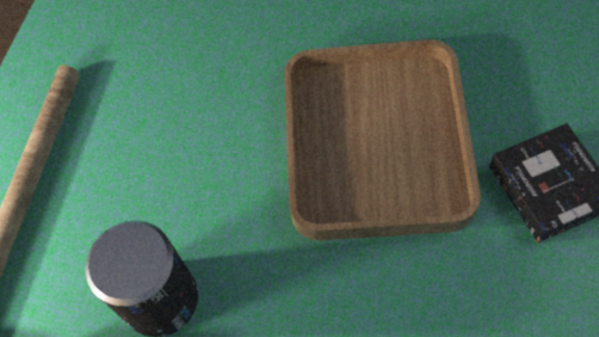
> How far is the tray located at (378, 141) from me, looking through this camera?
29.2 inches
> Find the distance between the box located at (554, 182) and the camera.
26.7 inches
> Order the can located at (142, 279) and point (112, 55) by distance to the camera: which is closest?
the can located at (142, 279)
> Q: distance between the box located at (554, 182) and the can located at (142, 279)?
15.1 inches
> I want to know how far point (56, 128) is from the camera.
30.2 inches
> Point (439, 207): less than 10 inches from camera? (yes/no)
no
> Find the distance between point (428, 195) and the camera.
28.0 inches
